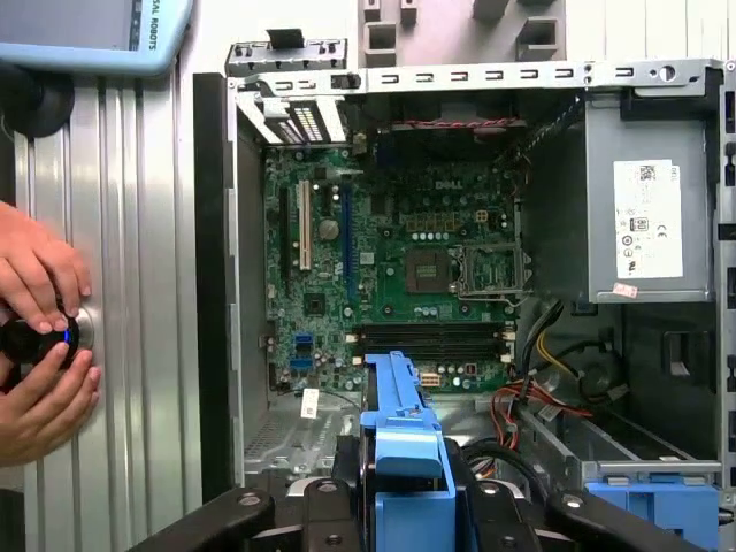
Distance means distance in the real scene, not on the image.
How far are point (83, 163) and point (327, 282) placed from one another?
11.43 inches

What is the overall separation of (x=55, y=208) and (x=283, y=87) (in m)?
0.34

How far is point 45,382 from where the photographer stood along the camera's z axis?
43.4cm

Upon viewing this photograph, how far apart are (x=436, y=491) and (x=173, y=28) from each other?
19.01 inches

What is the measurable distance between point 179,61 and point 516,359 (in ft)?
1.51

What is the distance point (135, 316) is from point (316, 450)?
262 millimetres

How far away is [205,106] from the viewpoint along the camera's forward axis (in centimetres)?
29.3

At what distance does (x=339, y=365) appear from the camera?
17.34 inches

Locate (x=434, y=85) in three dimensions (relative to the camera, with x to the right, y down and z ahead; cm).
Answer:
(4.2, -12.5, 28.7)

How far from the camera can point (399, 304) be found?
17.50 inches

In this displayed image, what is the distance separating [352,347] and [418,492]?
1.076 ft

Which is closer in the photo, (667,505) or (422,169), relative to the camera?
(667,505)

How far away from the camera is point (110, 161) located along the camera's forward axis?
47.4cm

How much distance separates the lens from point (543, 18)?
410 millimetres

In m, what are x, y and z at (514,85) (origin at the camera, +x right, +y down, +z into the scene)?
(0.092, -0.124, 0.285)

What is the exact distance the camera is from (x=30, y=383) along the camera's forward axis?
427 mm

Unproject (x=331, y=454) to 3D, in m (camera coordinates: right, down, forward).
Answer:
(-0.027, 0.126, 0.331)

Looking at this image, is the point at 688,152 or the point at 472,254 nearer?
the point at 688,152

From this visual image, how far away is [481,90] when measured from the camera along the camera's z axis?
0.29m

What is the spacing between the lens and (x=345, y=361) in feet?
1.47
